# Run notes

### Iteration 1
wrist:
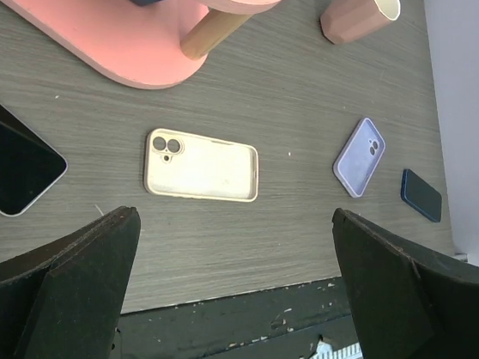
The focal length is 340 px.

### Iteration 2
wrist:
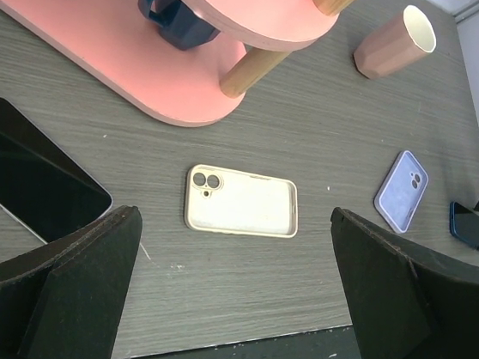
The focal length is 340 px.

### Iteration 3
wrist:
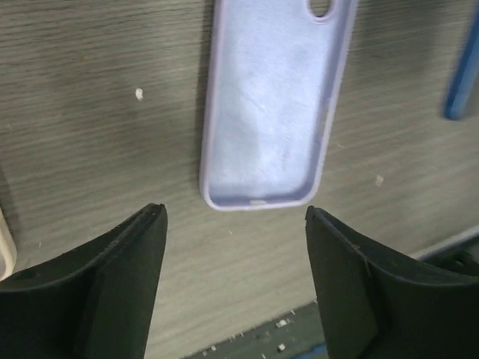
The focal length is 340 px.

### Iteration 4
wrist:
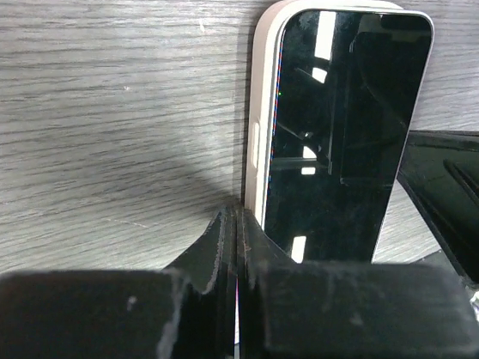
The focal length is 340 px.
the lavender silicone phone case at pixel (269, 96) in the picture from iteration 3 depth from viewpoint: 0.19 m.
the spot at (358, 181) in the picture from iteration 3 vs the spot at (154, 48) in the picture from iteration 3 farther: The spot at (358, 181) in the picture from iteration 3.
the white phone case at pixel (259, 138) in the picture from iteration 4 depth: 0.13 m.
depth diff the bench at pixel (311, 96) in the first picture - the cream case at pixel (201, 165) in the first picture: 0.13 m.
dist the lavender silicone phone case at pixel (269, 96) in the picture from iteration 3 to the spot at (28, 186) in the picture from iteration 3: 0.13 m.
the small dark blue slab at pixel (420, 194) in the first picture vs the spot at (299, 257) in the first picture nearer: The spot at (299, 257) in the first picture.
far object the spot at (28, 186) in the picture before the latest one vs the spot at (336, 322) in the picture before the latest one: The spot at (28, 186) in the picture before the latest one.
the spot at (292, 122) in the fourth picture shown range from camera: 0.13 m.
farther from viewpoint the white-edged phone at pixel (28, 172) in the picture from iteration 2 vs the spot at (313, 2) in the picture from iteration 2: The white-edged phone at pixel (28, 172) in the picture from iteration 2.
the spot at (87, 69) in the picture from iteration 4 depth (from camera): 0.10 m.
